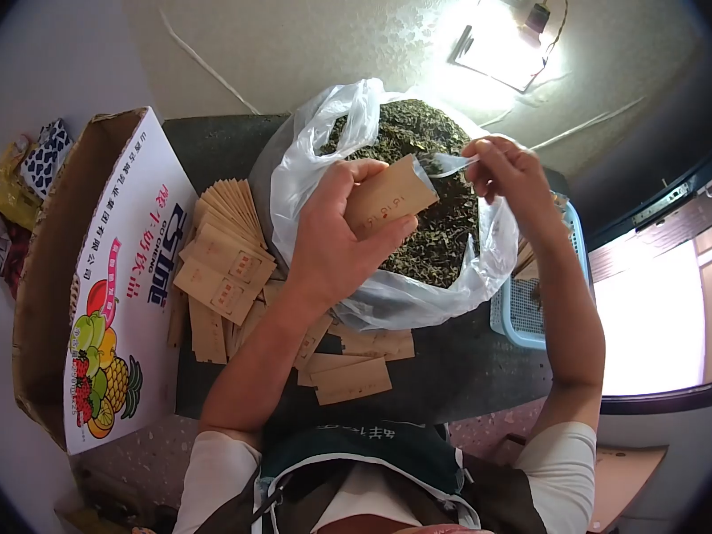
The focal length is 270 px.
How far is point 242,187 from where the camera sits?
0.343 meters

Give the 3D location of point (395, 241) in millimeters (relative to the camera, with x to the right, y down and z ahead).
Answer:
(32, -21, 219)

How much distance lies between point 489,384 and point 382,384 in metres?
0.213

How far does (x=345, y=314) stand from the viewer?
0.289 meters

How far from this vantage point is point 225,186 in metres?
0.328

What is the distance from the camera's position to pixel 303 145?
23.8cm

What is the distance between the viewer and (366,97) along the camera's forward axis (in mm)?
264

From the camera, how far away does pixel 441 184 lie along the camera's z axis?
1.131 ft

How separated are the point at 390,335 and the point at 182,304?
1.006 feet

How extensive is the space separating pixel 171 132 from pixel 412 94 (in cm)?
52.0

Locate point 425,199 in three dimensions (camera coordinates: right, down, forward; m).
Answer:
(0.056, -0.054, 0.210)

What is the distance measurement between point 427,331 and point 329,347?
0.158 metres

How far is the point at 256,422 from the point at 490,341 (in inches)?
15.72

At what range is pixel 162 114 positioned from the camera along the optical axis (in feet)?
1.465

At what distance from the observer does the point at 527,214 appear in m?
0.217

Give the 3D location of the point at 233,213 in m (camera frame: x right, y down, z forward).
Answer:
(-0.159, -0.069, 0.326)

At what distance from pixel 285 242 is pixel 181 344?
0.823 ft

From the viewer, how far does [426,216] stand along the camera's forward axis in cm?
34.9
